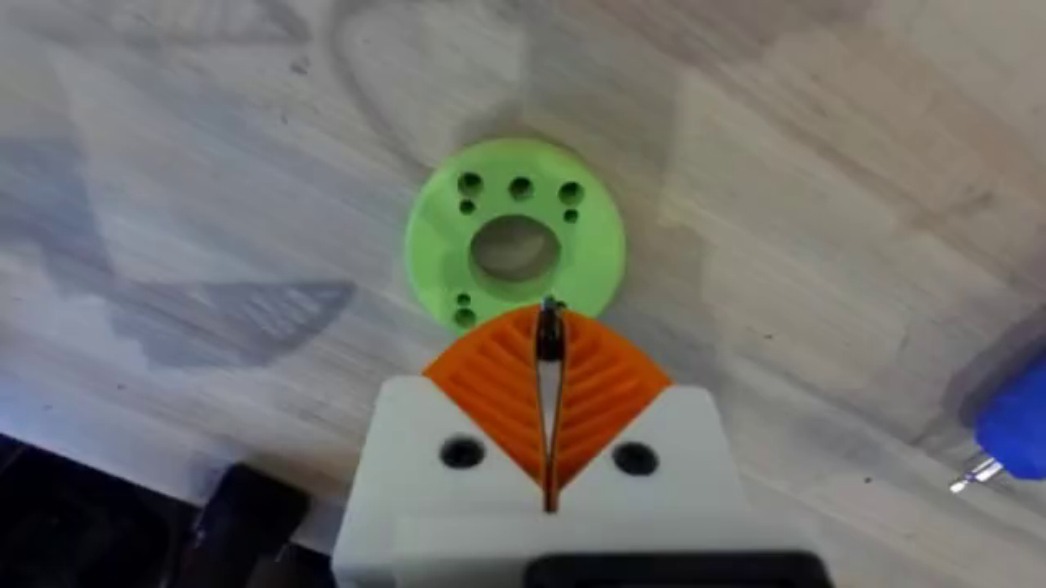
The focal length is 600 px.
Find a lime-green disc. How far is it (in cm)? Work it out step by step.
Pixel: (510, 178)
Edge pixels: (406, 243), (620, 219)
Apparent size = √((620 − 406)² + (243 − 219)²) = 215 px
Physical size ≈ 8.5 cm
Distance = focal length × physical size / apparent size = 600 × 8.5 / 215 = 23.7 cm
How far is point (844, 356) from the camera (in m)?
0.285
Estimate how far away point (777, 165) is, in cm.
24.2
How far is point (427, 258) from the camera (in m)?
0.239
